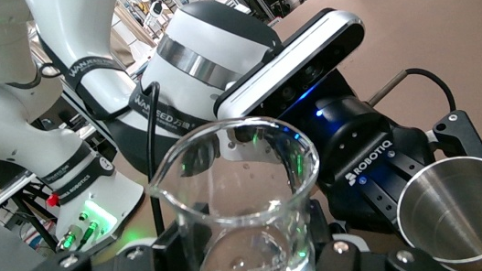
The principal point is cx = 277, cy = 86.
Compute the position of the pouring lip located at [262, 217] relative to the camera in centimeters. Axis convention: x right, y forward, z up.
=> [-0.5, 11.0, -4.1]
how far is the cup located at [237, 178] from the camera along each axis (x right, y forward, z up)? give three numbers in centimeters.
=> [-1.7, 15.3, -4.0]
